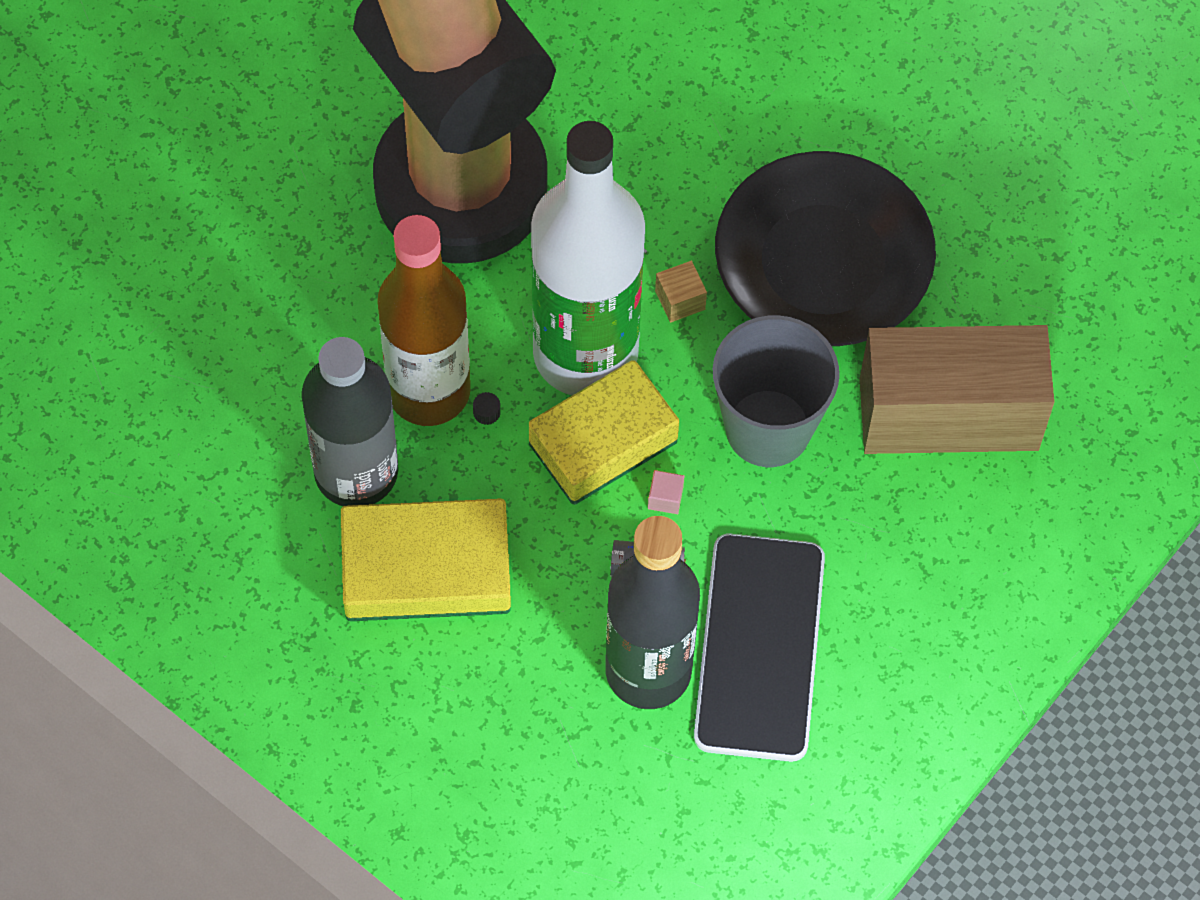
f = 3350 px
The scene depth at the bottle at (586, 267) is 7.3 ft.
In the real scene, the bottle at (586, 267) and point (505, 91) are separated by 0.5 ft, point to point.
distance from the cap at (486, 408) to the plate at (826, 245) is roughly 0.9 ft
The Euclidean distance from point (496, 206) to point (873, 338) measures 1.0 ft.
Seen from the camera, the plate at (826, 245) lies at a depth of 8.0 ft.
